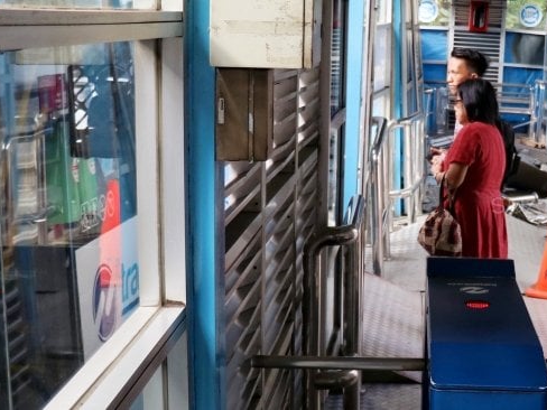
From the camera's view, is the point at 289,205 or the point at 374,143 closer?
the point at 289,205

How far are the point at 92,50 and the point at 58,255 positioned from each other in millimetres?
327

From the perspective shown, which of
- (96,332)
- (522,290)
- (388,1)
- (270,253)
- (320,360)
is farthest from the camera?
(388,1)

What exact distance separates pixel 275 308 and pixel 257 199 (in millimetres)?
529

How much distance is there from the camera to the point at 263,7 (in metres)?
1.62

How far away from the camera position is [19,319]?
133cm

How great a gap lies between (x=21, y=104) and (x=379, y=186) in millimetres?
4729

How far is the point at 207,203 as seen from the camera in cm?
172

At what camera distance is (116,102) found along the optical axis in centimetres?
163

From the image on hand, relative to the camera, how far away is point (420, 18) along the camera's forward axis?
1401 centimetres

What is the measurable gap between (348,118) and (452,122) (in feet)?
32.6

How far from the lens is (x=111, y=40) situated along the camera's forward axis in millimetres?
1313

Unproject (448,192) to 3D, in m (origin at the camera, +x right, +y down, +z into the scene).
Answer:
(0.81, -0.06, 4.30)

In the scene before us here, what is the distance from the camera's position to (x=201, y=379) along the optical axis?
1803mm

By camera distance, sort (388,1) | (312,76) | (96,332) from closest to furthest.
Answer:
(96,332) → (312,76) → (388,1)

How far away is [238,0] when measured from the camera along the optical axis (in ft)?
5.28

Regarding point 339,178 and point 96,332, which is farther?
point 339,178

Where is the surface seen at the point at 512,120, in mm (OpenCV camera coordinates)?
(3650, -1291, 14179)

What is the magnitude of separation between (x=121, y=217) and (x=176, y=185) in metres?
0.11

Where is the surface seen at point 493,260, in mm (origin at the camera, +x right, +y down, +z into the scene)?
(541, 136, 2282)

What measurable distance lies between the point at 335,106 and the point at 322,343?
1405 millimetres

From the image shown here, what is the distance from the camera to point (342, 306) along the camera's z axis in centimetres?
353

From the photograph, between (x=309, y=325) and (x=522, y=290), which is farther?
(x=522, y=290)
